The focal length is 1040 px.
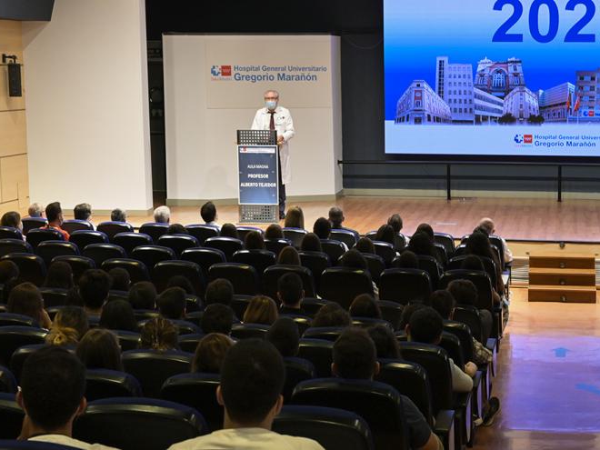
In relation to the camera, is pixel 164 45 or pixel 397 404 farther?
pixel 164 45

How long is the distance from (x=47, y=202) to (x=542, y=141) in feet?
22.7

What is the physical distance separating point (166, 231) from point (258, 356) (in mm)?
6697

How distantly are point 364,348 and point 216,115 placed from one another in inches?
444

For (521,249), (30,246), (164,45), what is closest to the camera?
(30,246)

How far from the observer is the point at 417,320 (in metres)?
4.89

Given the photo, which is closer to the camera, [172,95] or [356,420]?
[356,420]

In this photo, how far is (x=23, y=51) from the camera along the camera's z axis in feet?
45.5

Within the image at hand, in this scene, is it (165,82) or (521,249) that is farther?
(165,82)

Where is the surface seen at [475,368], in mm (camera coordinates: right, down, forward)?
(937, 766, 5503)

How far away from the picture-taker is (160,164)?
15.9 m

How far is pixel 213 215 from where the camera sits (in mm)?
9814

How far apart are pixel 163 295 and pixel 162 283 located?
74.6 inches

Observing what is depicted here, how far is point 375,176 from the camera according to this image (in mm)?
15900

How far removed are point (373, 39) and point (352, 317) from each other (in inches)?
419

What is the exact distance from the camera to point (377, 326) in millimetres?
4320

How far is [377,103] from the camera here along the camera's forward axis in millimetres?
15673

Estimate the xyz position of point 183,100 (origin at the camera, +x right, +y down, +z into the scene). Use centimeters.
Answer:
(-163, -174, 1453)

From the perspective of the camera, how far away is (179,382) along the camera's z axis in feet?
11.9

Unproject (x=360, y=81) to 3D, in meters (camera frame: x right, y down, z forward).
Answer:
(0.92, -2.17, 15.69)

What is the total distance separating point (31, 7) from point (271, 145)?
3.71 m

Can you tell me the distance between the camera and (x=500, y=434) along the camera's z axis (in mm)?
6248

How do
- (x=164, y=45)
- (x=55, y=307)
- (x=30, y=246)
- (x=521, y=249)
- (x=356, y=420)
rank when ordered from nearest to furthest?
(x=356, y=420) < (x=55, y=307) < (x=30, y=246) < (x=521, y=249) < (x=164, y=45)
